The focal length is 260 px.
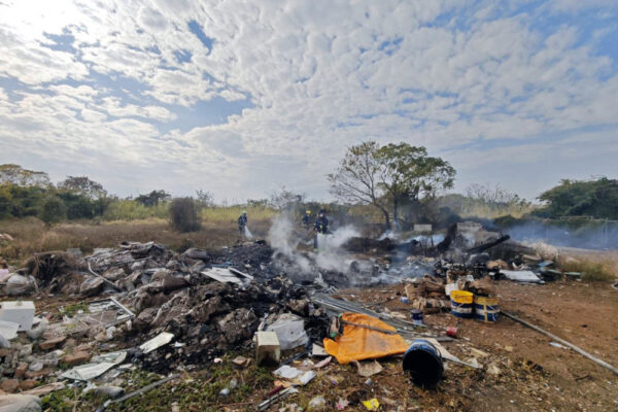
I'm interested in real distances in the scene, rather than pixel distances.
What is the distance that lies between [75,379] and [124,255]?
657cm

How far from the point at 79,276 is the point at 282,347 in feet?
22.3

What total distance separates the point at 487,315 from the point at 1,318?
26.9 feet

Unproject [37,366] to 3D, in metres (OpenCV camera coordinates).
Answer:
(-3.59, 2.12, 3.50)

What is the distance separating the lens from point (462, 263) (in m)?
10.1

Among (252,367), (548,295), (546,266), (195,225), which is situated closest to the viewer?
(252,367)

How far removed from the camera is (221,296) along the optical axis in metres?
5.02

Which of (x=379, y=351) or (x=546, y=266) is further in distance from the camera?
(x=546, y=266)

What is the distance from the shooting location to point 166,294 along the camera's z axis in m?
5.62

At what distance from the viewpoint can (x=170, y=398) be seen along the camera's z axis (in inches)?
117

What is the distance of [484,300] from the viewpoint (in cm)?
512

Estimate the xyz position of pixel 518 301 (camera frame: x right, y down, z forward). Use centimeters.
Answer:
(505, 229, 637)

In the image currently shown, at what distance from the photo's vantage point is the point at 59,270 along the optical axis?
742 cm

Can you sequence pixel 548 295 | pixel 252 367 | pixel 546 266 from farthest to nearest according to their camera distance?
pixel 546 266 > pixel 548 295 > pixel 252 367

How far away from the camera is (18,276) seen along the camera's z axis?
6688mm

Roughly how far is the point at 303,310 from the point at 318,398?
190 centimetres

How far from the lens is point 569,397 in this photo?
3029mm

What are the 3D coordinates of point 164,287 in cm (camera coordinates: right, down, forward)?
(-308, 174, 563)

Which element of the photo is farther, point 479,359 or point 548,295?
point 548,295

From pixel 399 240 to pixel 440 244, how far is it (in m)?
2.23

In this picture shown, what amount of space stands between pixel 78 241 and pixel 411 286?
41.7 feet

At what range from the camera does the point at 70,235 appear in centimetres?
1165

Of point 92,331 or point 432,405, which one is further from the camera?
point 92,331
